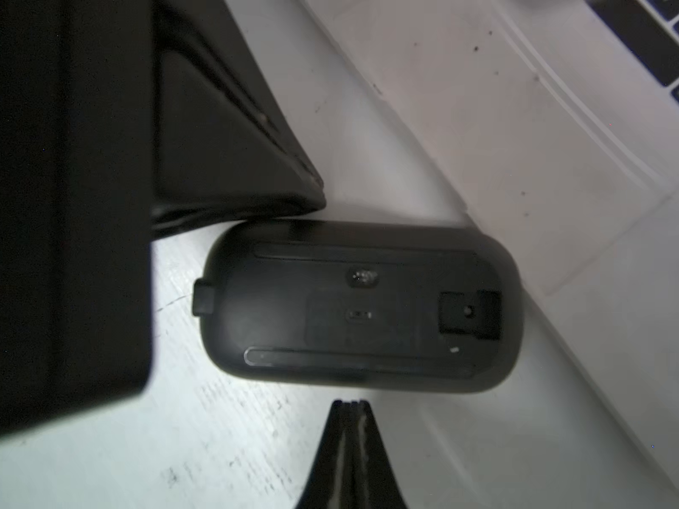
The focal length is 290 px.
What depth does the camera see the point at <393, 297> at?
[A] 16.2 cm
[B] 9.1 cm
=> [B] 9.1 cm
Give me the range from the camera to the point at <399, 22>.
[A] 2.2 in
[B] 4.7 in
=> [B] 4.7 in
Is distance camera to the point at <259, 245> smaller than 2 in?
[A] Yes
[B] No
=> [B] No
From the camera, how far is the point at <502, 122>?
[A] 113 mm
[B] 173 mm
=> [A] 113 mm
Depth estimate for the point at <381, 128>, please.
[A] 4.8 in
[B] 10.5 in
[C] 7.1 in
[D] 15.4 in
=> [A] 4.8 in
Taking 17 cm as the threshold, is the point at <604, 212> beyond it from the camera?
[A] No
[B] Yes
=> [A] No
